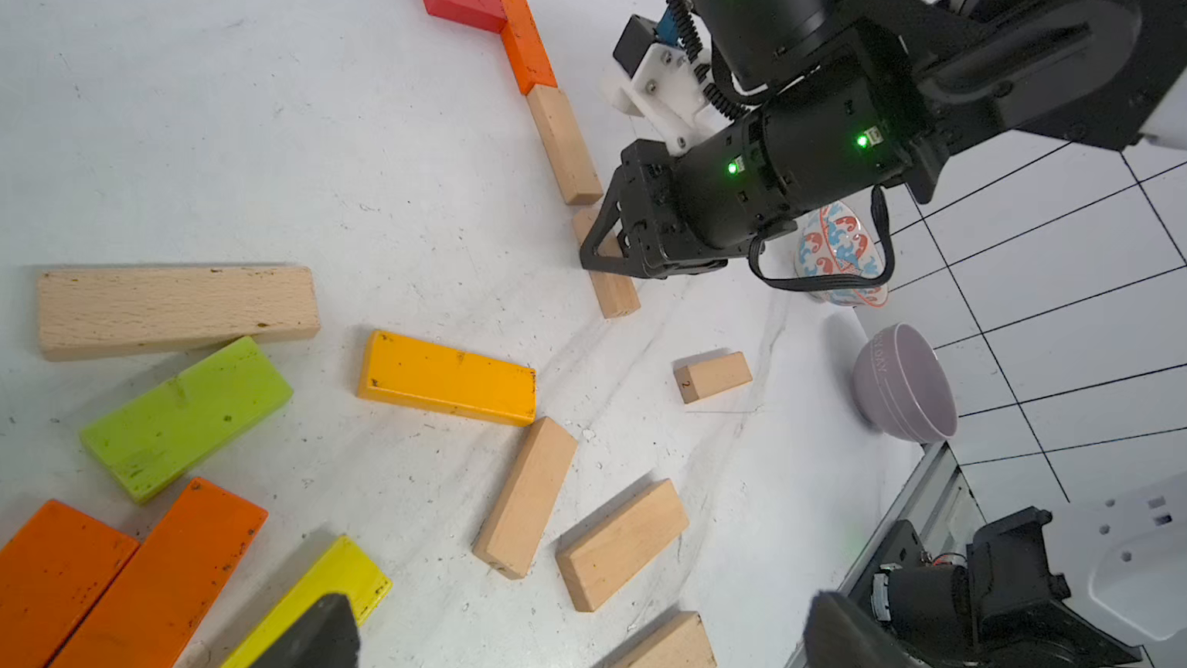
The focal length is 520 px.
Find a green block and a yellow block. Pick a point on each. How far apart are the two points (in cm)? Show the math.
Green block: pixel (220, 397), depth ≈ 20.1 cm
Yellow block: pixel (416, 374), depth ≈ 25.2 cm
Gap in the image plane ≈ 6.1 cm
Depth gap = 25.2 - 20.1 = 5.1 cm
Straight-line distance = √(gap in the image plane² + depth gap²) = √(6.1² + 5.1²) = 8.0 cm
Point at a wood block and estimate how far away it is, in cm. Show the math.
Location: (107, 310)
Opposite edges: (175, 267), (180, 349)
Size in the image = √((180 - 175)² + (349 - 267)²) = 82 px
Real size ≈ 3.1 cm
Distance from the camera = focal length × real size / size in the image = 520 × 3.1 / 82 = 19.7 cm
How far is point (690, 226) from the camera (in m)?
0.285
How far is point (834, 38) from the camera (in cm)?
20.3
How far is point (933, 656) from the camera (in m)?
0.392
